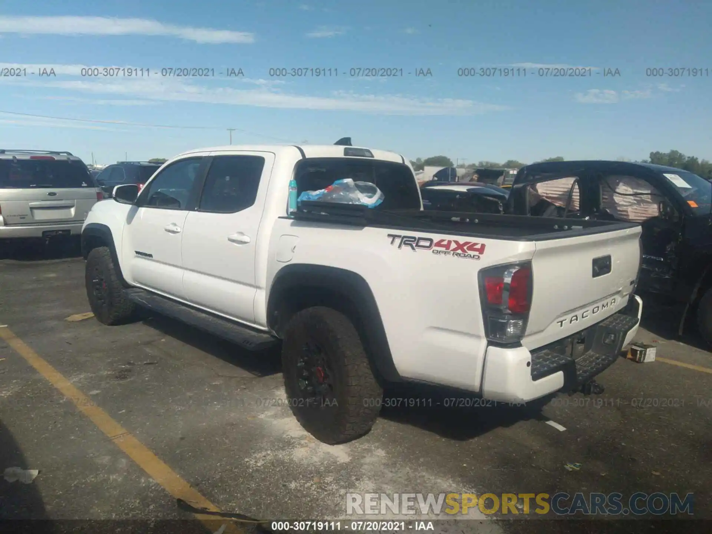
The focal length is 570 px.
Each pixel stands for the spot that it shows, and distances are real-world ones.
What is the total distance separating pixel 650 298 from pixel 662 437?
297 centimetres

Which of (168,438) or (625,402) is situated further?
(625,402)

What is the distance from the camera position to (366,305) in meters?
3.30

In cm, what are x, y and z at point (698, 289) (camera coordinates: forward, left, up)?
(571, -342, -23)

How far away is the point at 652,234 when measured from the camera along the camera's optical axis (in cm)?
610

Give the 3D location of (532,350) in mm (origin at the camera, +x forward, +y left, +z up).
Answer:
(3051, -942, -446)

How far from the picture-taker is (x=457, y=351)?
9.75ft

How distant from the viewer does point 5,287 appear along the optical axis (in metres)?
8.30

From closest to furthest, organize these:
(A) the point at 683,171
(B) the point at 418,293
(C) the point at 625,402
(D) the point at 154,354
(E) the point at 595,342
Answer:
(B) the point at 418,293, (E) the point at 595,342, (C) the point at 625,402, (D) the point at 154,354, (A) the point at 683,171

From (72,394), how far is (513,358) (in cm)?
341

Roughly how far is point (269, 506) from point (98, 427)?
61.1 inches

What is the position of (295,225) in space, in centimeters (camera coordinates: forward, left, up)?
(385, 41, 28)

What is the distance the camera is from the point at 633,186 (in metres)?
6.29

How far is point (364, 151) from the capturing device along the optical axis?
4684mm

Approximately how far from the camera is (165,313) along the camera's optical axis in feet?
16.4

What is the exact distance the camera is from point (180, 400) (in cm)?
433

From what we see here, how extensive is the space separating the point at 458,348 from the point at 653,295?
412 centimetres

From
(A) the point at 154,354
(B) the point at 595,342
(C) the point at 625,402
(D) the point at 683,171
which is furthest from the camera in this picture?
(D) the point at 683,171

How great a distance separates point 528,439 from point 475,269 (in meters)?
1.59

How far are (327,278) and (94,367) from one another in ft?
8.81

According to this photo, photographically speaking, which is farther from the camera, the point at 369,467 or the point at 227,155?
the point at 227,155

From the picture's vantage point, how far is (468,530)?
2.87 meters

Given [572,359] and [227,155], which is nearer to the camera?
[572,359]
